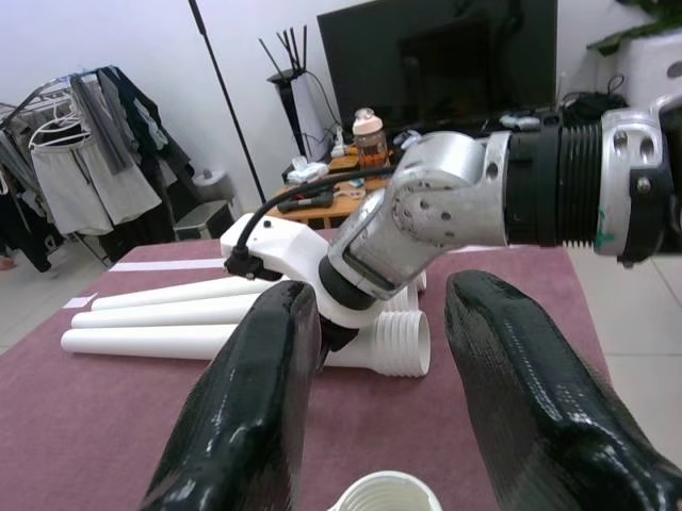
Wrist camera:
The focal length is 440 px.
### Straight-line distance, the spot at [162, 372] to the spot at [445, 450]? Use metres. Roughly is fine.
0.31 metres.

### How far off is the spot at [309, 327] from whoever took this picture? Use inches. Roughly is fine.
4 inches.

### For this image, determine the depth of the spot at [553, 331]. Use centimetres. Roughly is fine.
7 centimetres.

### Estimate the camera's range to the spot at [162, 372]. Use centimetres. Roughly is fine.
46 centimetres.

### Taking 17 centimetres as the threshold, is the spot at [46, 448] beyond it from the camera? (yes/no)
Yes.

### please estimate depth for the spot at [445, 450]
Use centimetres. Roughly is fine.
30 centimetres.

